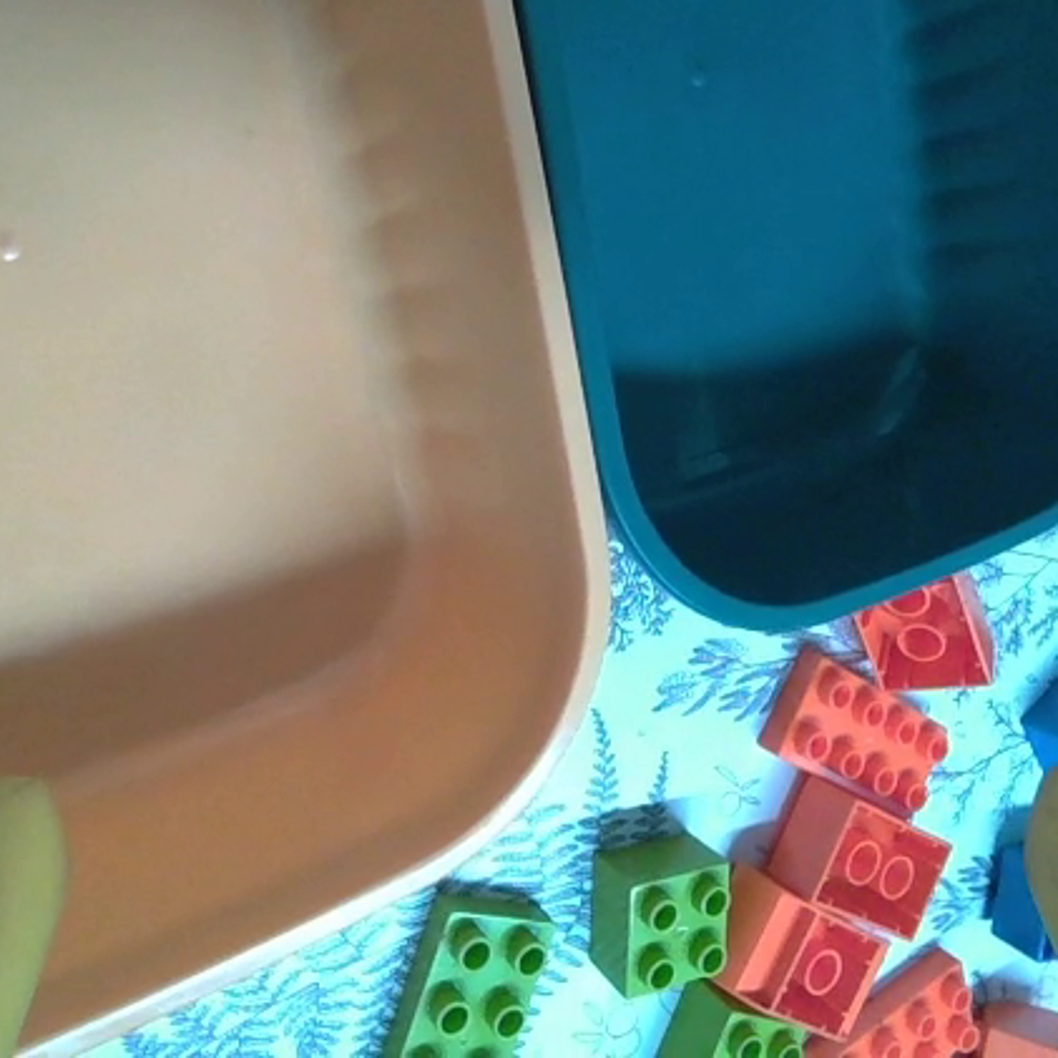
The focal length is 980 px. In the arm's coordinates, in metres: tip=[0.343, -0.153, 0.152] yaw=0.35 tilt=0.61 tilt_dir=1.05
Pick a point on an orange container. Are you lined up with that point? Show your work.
Orange container: pixel (159, 486)
Going straight down, the gripper lands at: (253, 578)
Gap right in the picture ≈ -0.019 m
Gap up in the picture ≈ 0.022 m
Picture right, in the arm's axes = (cos(yaw), sin(yaw)) = (cos(0.35), sin(0.35)) = (0.939, 0.343)
Picture up, in the arm's axes = (-sin(yaw), cos(yaw)) = (-0.343, 0.939)
Move = gap right × picture right + gap up × picture up = -0.019 × (0.939, 0.343) + 0.022 × (-0.343, 0.939) = (-0.025, 0.014) m
Target = tip + move = (0.343, -0.153) + (-0.025, 0.014) = (0.318, -0.139) m
Length of the move = √((-0.025)² + 0.014²) = 0.029 m
Lined up (within 0.02 m)? 0.029 ≥ 0.02, so no
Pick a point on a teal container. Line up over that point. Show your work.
Teal container: pixel (840, 91)
Going straight down, the gripper lands at: (253, 578)
Gap right in the picture ≈ 0.163 m
Gap up in the picture ≈ 0.120 m
Picture right, in the arm's axes = (cos(yaw), sin(yaw)) = (cos(0.35), sin(0.35)) = (0.939, 0.343)
Picture up, in the arm's axes = (-sin(yaw), cos(yaw)) = (-0.343, 0.939)
Move = gap right × picture right + gap up × picture up = 0.163 × (0.939, 0.343) + 0.120 × (-0.343, 0.939) = (0.112, 0.169) m
Target = tip + move = (0.343, -0.153) + (0.112, 0.169) = (0.455, 0.016) m
Length of the move = √(0.112² + 0.169²) = 0.203 m
Already lined up (within 0.02 m)? 0.203 ≥ 0.02, so no
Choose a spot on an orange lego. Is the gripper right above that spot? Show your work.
Orange lego: pixel (835, 725)
Going straight down, the gripper lands at: (253, 578)
Gap right in the picture ≈ 0.164 m
Gap up in the picture ≈ -0.060 m
Picture right, in the arm's axes = (cos(yaw), sin(yaw)) = (cos(0.35), sin(0.35)) = (0.939, 0.343)
Picture up, in the arm's axes = (-sin(yaw), cos(yaw)) = (-0.343, 0.939)
Move = gap right × picture right + gap up × picture up = 0.164 × (0.939, 0.343) + (-0.060) × (-0.343, 0.939) = (0.175, 0.000) m
Target = tip + move = (0.343, -0.153) + (0.175, 0.000) = (0.518, -0.153) m
Length of the move = √(0.175² + 0.000²) = 0.175 m
Lined up (within 0.02 m)? 0.175 ≥ 0.02, so no
